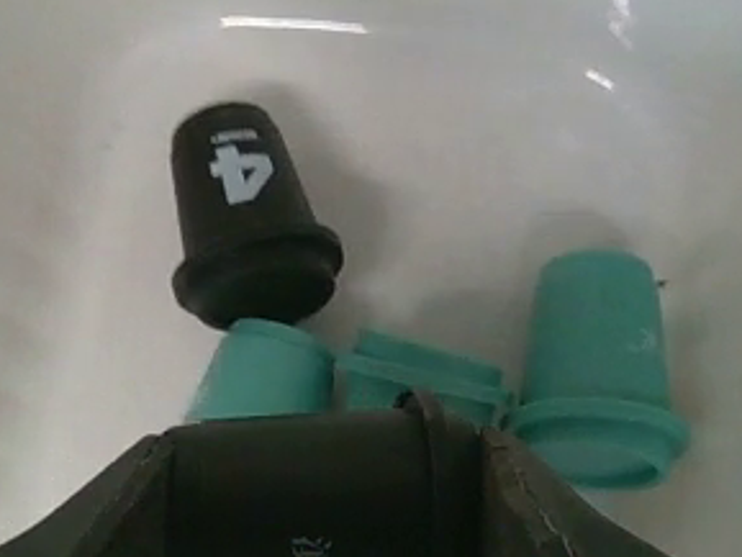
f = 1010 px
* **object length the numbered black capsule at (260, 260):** 0.045m
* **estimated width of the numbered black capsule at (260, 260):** 0.028m
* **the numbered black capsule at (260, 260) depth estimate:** 0.207m
